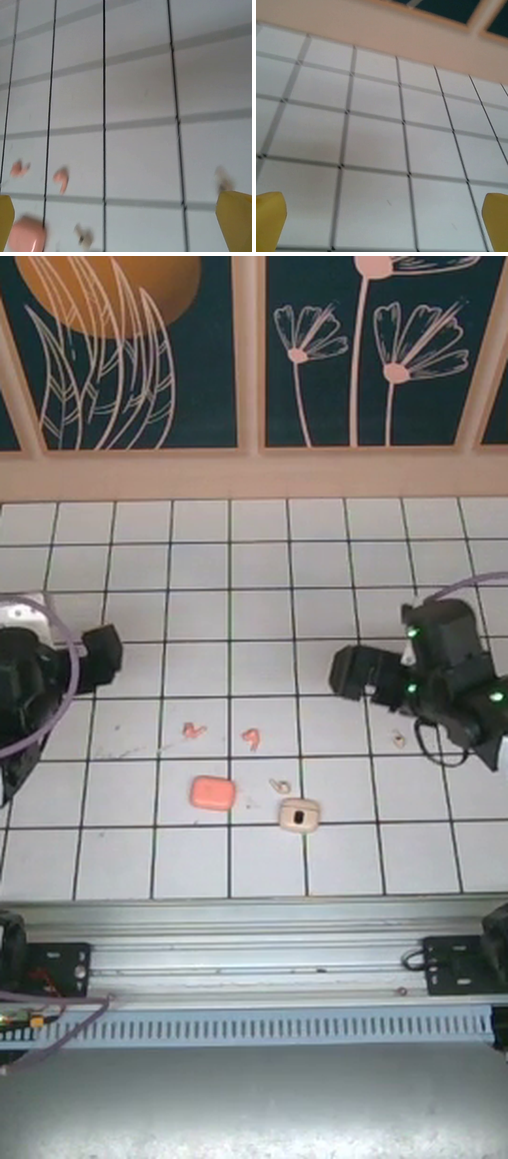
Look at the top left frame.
Tell me which way, left or right, the TCP should go for the salmon case near column 28, row 238. Reply in plain English. Left for the salmon case near column 28, row 238.
How far do the arm's fingertips sit from the pink buds near column 20, row 168 in cm? Reply in plain English. Around 29.4 centimetres to the pink buds near column 20, row 168.
How far do the arm's fingertips sit from the whitish bud near column 82, row 234 in cm? Reply in plain English. 21.8 centimetres.
